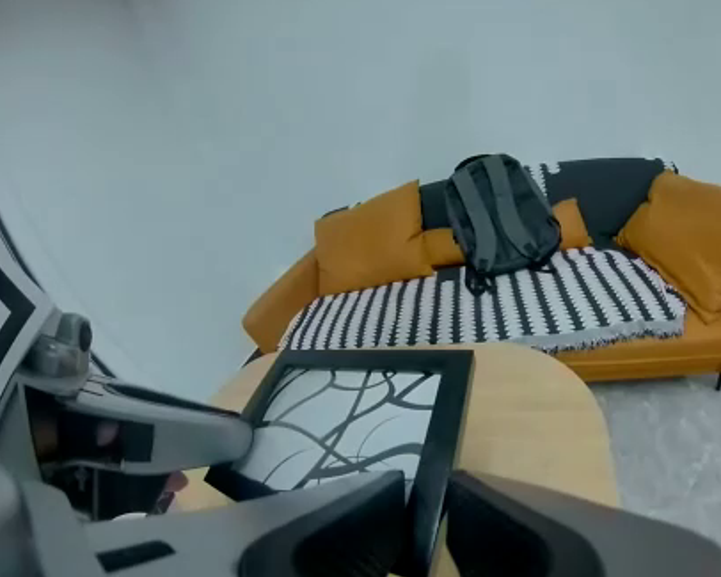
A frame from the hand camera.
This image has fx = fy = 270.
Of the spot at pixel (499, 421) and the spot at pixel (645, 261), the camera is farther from the spot at pixel (645, 261).
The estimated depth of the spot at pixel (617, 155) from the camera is 27.0 inches.
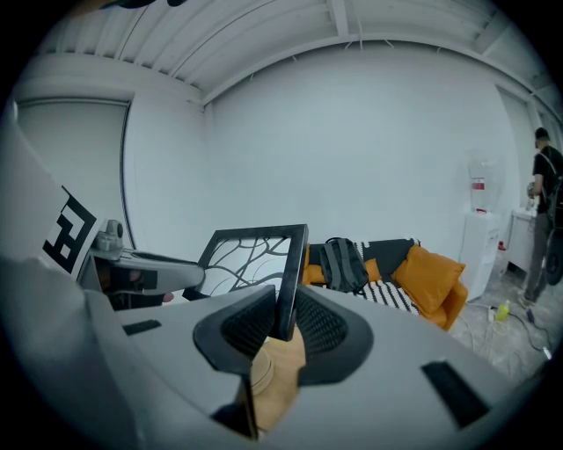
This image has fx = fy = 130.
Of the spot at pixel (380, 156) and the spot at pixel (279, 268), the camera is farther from the spot at pixel (380, 156).
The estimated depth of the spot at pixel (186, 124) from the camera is 47.5 inches.
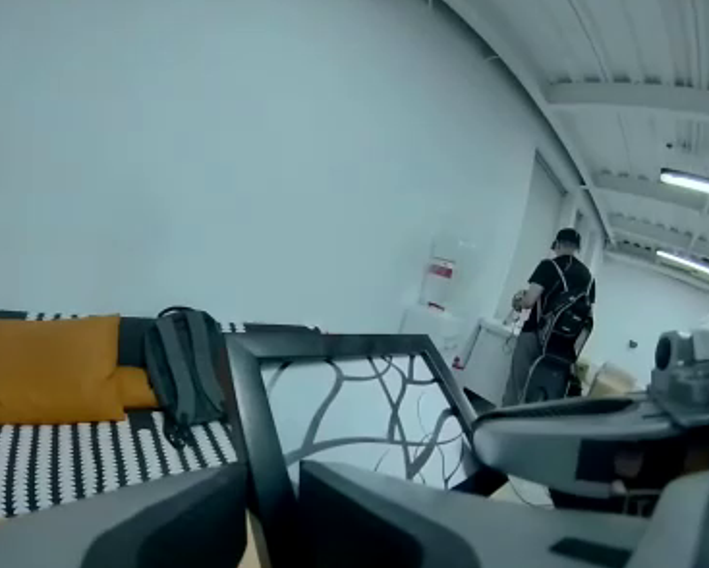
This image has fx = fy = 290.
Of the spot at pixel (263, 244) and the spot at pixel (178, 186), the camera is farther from the spot at pixel (263, 244).
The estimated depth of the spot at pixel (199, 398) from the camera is 33.3 inches.
